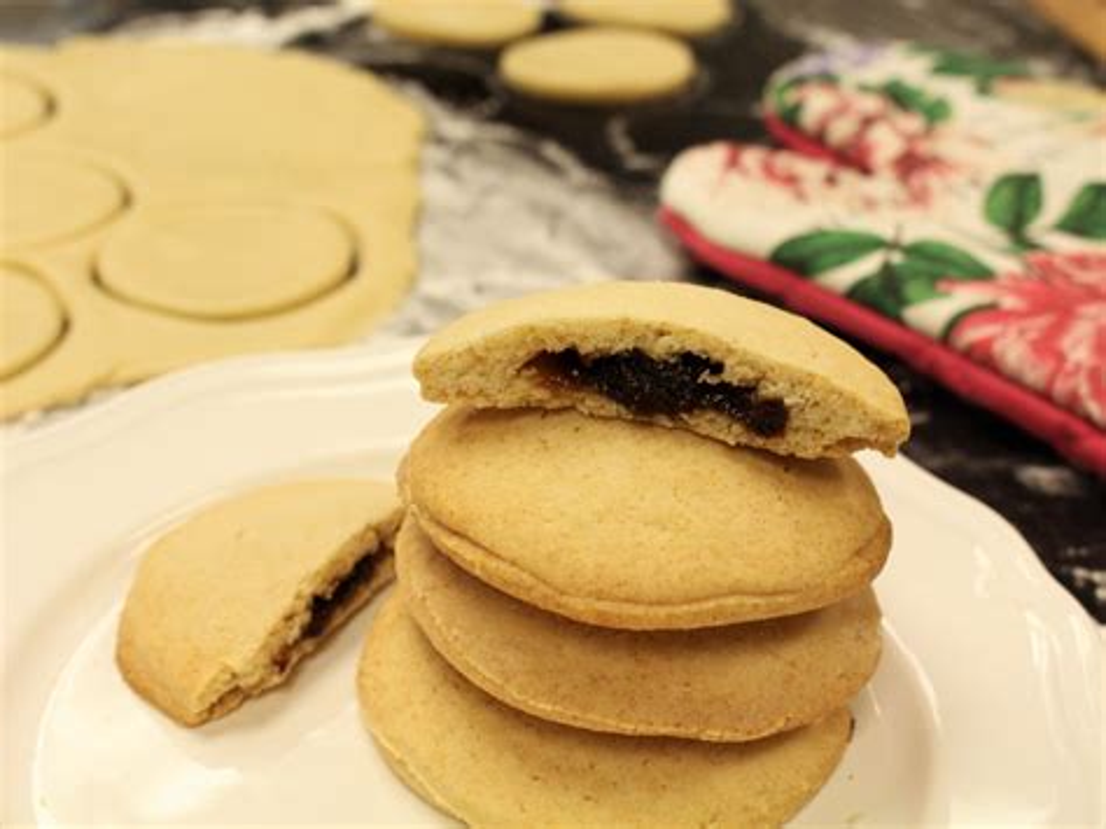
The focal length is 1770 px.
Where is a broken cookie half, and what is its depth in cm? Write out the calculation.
Position in the image: (668, 367)
Edge pixels: (430, 339), (901, 400)
Apparent size = sqrt((901 - 430)^2 + (400 - 339)^2) = 475 px
True size ≈ 7.2 cm
Distance = focal length * true size / apparent size = 1770 * 7.2 / 475 = 26.8 cm
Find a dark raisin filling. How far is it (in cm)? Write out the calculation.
Position in the image: (663, 386)
Edge pixels: (530, 360), (785, 412)
Apparent size = sqrt((785 - 530)^2 + (412 - 360)^2) = 260 px
True size ≈ 4.0 cm
Distance = focal length * true size / apparent size = 1770 * 4.0 / 260 = 27.2 cm
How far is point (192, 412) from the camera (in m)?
0.352
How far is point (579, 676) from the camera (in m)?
0.268
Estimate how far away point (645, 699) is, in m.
0.268
